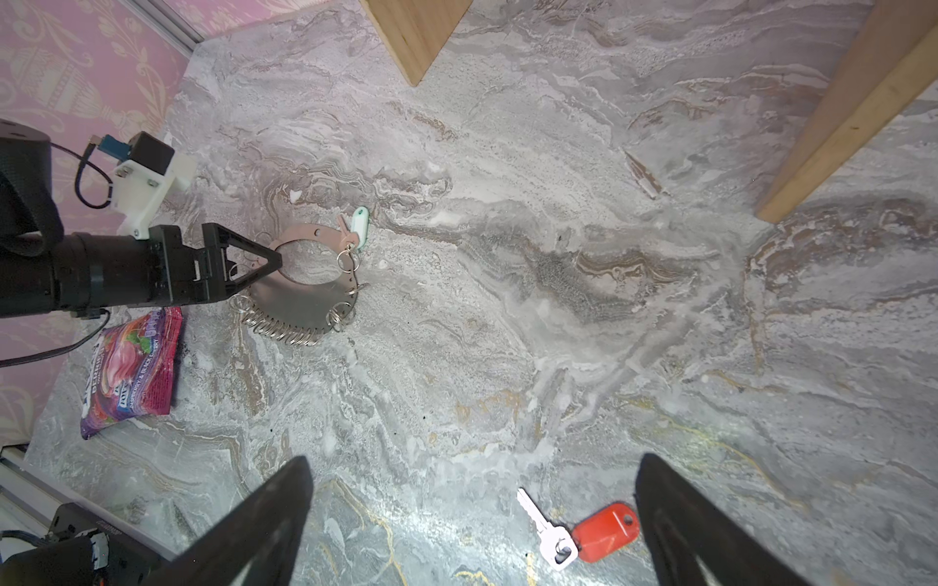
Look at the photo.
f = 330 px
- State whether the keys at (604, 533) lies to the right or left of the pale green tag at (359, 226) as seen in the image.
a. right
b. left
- a
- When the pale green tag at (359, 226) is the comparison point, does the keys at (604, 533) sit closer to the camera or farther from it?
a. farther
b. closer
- b
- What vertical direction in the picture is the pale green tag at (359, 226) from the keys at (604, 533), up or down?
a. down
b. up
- b
